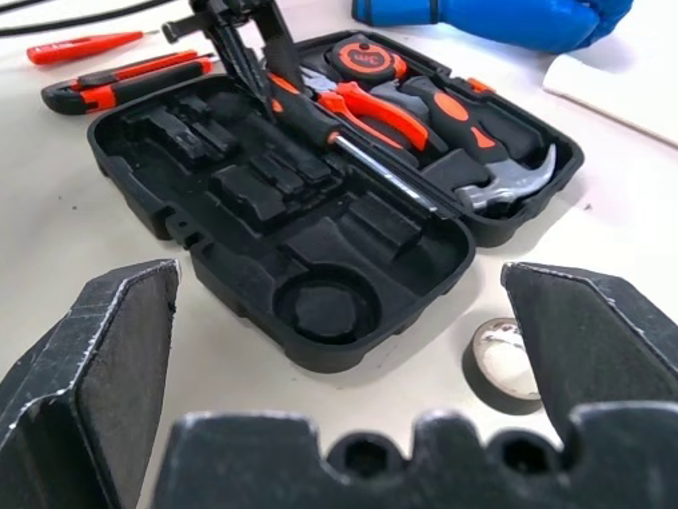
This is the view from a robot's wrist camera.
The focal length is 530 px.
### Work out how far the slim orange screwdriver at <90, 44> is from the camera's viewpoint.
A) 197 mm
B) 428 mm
B

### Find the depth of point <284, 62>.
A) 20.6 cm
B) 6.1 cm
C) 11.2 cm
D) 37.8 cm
D

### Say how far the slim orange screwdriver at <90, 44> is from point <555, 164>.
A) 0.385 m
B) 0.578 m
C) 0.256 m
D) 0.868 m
A

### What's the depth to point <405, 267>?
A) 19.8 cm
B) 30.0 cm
B

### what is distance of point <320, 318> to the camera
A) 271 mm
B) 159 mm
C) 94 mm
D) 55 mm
A

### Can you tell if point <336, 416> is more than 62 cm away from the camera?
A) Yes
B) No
B

